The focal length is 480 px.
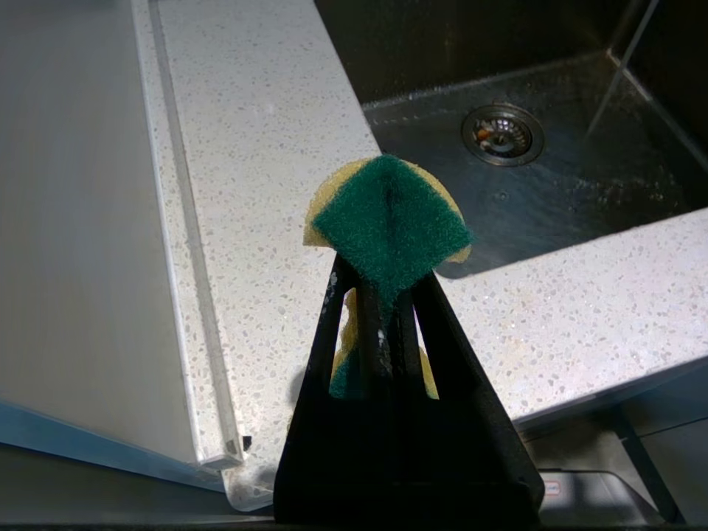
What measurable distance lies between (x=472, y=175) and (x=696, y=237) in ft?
1.100

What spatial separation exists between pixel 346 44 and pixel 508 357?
1.549 feet

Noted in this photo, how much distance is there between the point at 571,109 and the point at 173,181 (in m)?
0.628

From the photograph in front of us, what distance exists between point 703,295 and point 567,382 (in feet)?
0.428

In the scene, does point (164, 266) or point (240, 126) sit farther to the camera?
point (240, 126)

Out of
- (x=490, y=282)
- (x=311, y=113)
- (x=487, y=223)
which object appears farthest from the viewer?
(x=487, y=223)

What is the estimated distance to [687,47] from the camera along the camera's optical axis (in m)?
0.645

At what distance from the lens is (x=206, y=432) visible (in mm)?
254

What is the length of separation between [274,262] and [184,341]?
0.320 ft

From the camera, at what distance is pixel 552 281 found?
34.4 cm

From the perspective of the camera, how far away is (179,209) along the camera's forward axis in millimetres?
317

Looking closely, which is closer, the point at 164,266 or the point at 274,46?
the point at 164,266

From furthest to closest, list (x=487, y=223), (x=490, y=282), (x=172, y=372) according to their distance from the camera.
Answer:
(x=487, y=223) → (x=490, y=282) → (x=172, y=372)

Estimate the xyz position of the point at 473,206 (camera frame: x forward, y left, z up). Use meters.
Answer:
(0.644, -0.159, 0.078)

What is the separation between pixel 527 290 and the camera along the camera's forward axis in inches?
13.44

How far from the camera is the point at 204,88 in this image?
42.9cm

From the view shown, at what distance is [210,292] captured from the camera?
13.20 inches

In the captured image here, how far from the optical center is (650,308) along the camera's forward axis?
331 millimetres

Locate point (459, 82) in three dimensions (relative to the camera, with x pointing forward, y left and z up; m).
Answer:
(0.727, -0.157, 0.274)

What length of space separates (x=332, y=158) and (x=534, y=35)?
0.479m

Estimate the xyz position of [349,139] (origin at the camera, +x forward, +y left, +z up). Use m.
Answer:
(0.410, 0.005, 0.107)

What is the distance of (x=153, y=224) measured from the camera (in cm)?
29.0

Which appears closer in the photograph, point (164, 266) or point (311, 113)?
point (164, 266)
